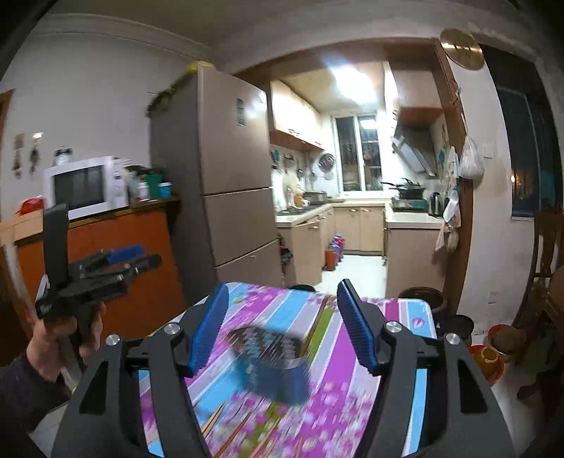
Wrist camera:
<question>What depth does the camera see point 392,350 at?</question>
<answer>I'd estimate 2.5 in.</answer>
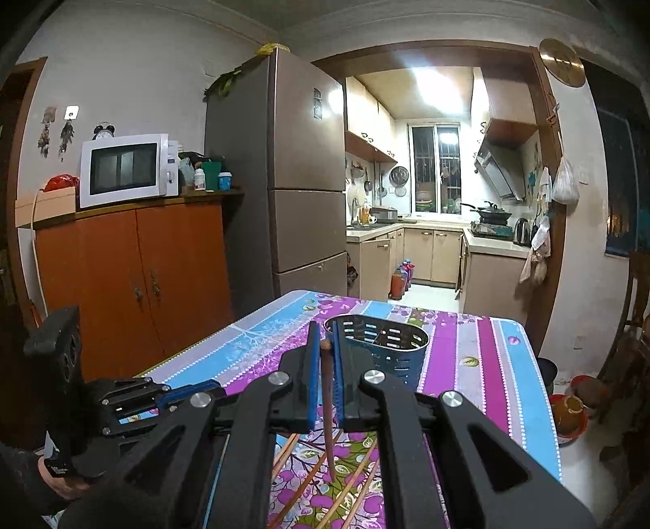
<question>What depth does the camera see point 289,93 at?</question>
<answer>I'd estimate 36.0 in.</answer>
